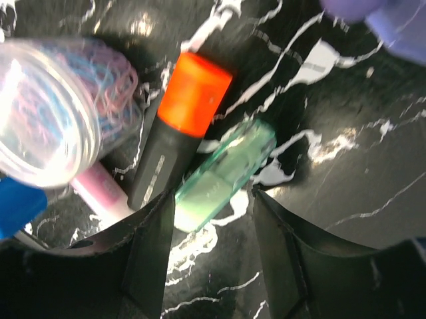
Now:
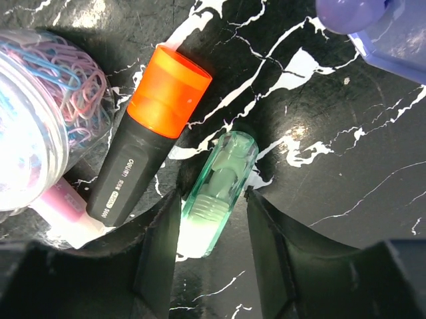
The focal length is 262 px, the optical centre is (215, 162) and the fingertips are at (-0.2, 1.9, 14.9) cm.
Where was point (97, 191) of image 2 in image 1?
[136, 185]
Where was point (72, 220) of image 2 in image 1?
[106, 206]
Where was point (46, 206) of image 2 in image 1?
[84, 190]
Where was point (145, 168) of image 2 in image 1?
[175, 164]
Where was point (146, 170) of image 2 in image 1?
[176, 166]
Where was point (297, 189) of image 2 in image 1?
[320, 185]
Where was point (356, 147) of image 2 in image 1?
[383, 142]
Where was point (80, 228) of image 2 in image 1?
[115, 213]
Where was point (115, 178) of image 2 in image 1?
[150, 173]
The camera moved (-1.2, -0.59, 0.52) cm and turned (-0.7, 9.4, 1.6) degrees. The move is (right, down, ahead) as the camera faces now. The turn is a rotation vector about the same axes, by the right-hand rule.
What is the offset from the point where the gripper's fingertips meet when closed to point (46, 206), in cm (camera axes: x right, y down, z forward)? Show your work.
Same point in image 1: (84, 190)
Lens distortion: small, but the point shifts too little to triangulate reliably
Estimated depth ≈ 13.7 cm
Right of the camera ≈ -9.0 cm
Down from the camera ≈ 2.3 cm
From the fingertips = (right, down, depth) - fingertips = (-9.0, 2.3, 13.7) - (-0.2, 1.9, 14.9) = (-8.8, 0.4, -1.2) cm
Between the fingers? no
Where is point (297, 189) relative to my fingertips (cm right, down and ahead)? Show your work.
Same point in image 1: (320, 185)
Lens distortion: small
With the camera's turn undone = (320, 185) rotated by (0.7, -9.4, -1.6) degrees = (273, 179)
Shift in x = 273 - 297 = -24 px
Pixels from centre = 273 - 215 = 58 px
Depth = (focal length × move right - pixels from centre × move ahead) / shift = (262 × (-1.2) - 58 × 0.52) / (-24) = (-314.4 - 30.16) / (-24) = -344.56 / (-24) = 14.4 cm
Right of the camera = (x - centre x) × depth / focal length = (297 - 215) × 14.4 / 262 = 4.5 cm
Down from the camera = (y - centre y) × depth / focal length = (189 - 162) × 14.4 / 262 = 1.5 cm
From the fingertips = (right, down, depth) - fingertips = (4.5, 1.5, 14.4) - (-0.2, 1.9, 14.9) = (4.7, -0.4, -0.5) cm
Between the fingers? maybe
